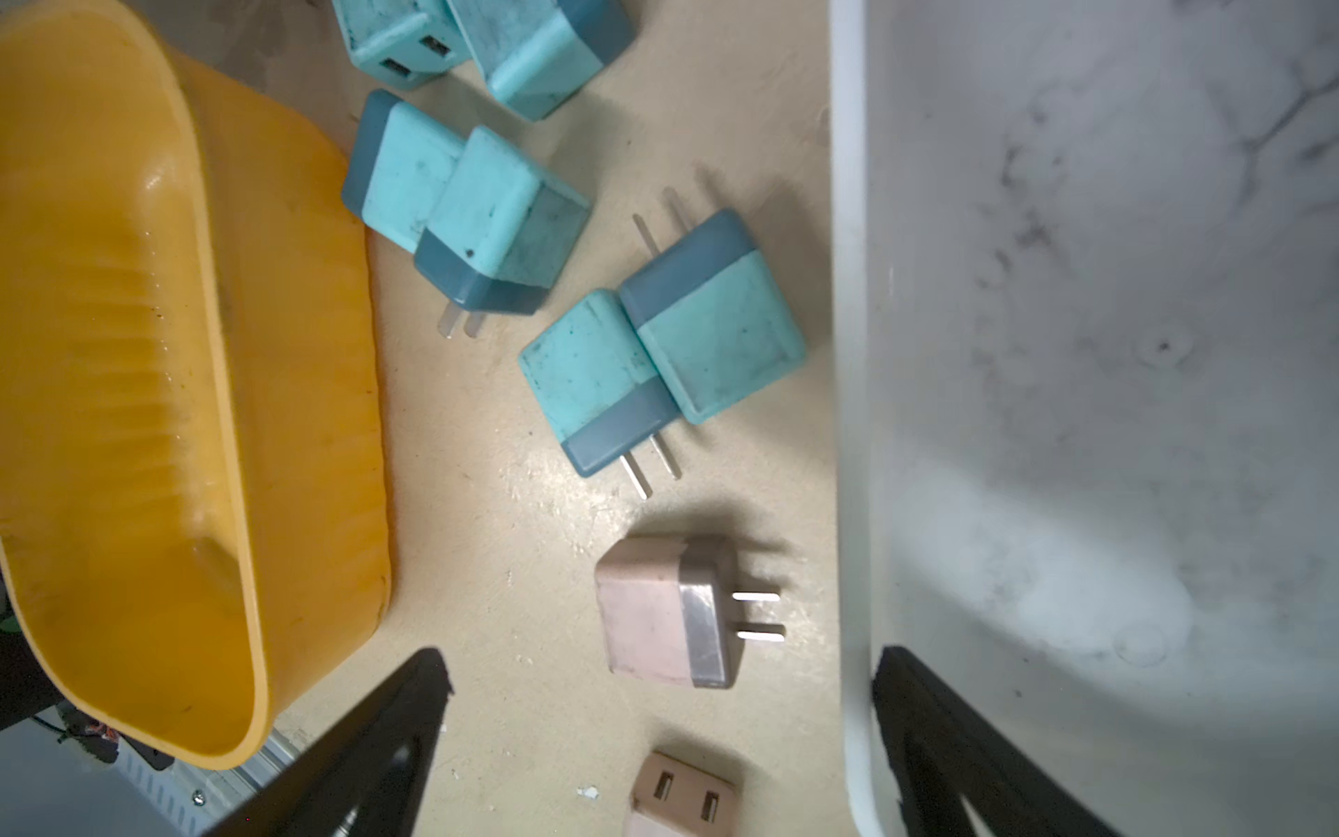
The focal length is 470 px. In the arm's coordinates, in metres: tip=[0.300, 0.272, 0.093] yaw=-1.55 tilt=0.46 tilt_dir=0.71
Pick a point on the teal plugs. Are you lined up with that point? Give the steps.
Teal plugs: at (673, 348)
Where the gripper would land: (722, 557)
Offset right in the image: about -0.013 m
Offset up in the image: about 0.064 m
Image right, in the arm's axes = (cos(yaw), sin(yaw)) = (cos(-1.55), sin(-1.55)) = (0.021, -1.000)
Image up, in the arm's axes = (-sin(yaw), cos(yaw)) = (1.000, 0.021)
Move = offset right * image right + offset up * image up = -0.013 * (0.021, -1.000) + 0.064 * (1.000, 0.021) = (0.064, 0.014) m
New position = tip + move = (0.300, 0.272) + (0.064, 0.014) = (0.364, 0.286) m
Length of the move = sqrt(0.064^2 + 0.014^2) = 0.066 m
Lined up (within 0.02 m)? 0.066 >= 0.02, so no
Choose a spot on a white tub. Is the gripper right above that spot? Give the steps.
White tub: at (1086, 362)
Where the gripper would land: (722, 557)
Offset right in the image: about 0.098 m
Offset up in the image: about 0.061 m
Image right, in the arm's axes = (cos(yaw), sin(yaw)) = (cos(-1.55), sin(-1.55)) = (0.021, -1.000)
Image up, in the arm's axes = (-sin(yaw), cos(yaw)) = (1.000, 0.021)
Move = offset right * image right + offset up * image up = 0.098 * (0.021, -1.000) + 0.061 * (1.000, 0.021) = (0.063, -0.097) m
New position = tip + move = (0.300, 0.272) + (0.063, -0.097) = (0.363, 0.175) m
Length of the move = sqrt(0.063^2 + (-0.097)^2) = 0.116 m
Lined up (within 0.02 m)? 0.116 >= 0.02, so no
